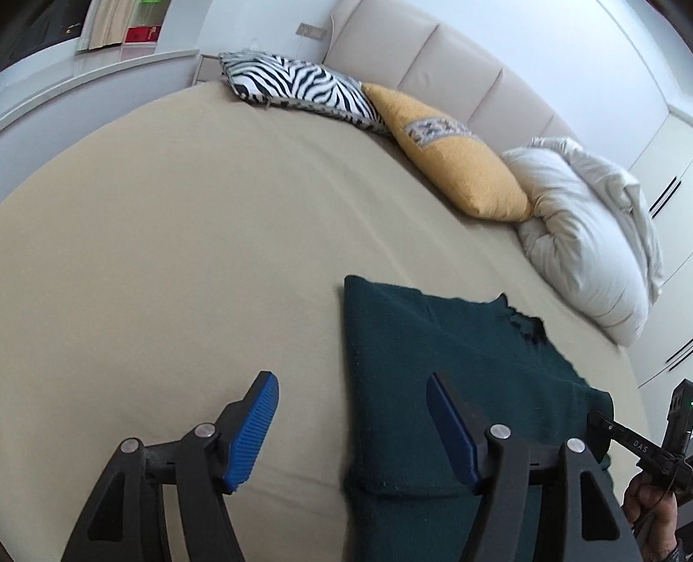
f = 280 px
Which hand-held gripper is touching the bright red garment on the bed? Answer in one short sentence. The garment is dark green, not bright red, and the gripper at the right edge is touching it.
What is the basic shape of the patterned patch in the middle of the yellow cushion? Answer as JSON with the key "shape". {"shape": "rectangle"}
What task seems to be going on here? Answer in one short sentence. A garment seems to be getting folded on a bed.
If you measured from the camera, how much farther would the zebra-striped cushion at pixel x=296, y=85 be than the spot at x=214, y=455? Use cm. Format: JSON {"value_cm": 34.2}
